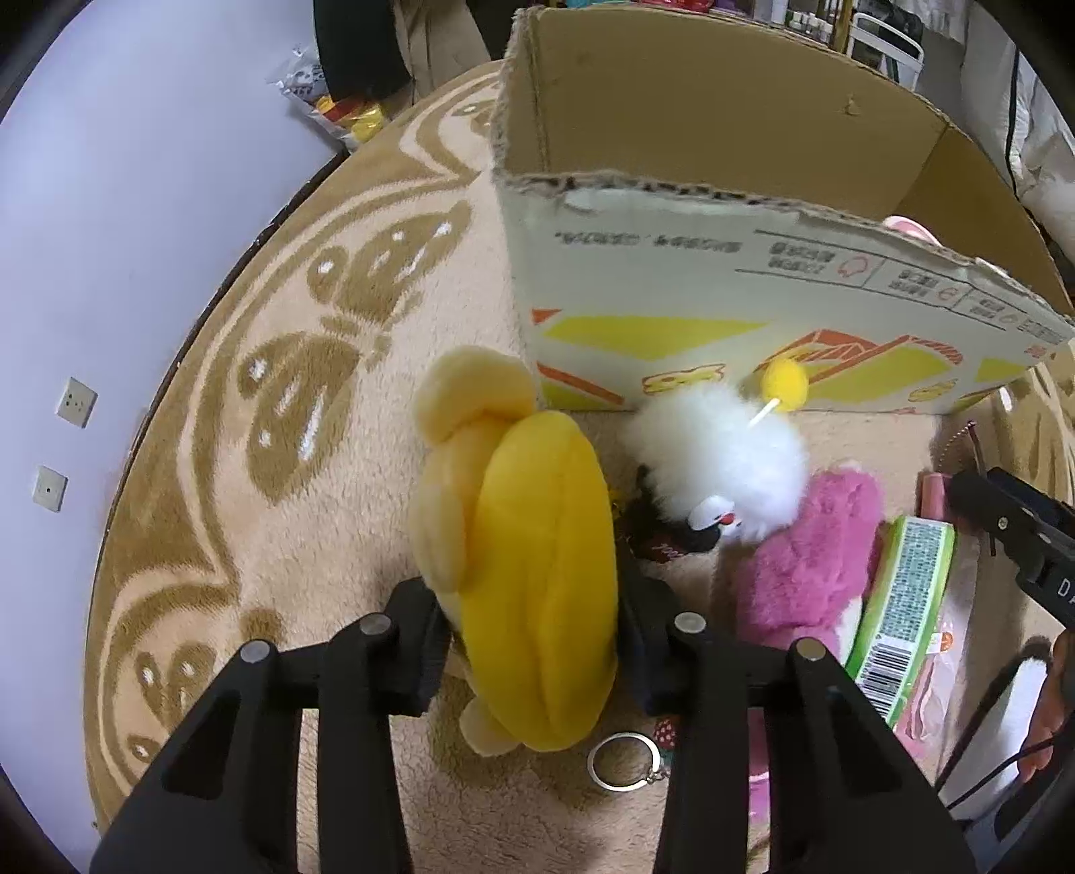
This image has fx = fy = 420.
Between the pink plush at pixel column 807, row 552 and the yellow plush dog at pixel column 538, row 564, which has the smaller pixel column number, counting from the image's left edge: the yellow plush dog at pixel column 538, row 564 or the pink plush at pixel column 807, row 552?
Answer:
The yellow plush dog
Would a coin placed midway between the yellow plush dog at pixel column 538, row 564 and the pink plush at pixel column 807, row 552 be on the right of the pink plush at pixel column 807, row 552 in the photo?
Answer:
No
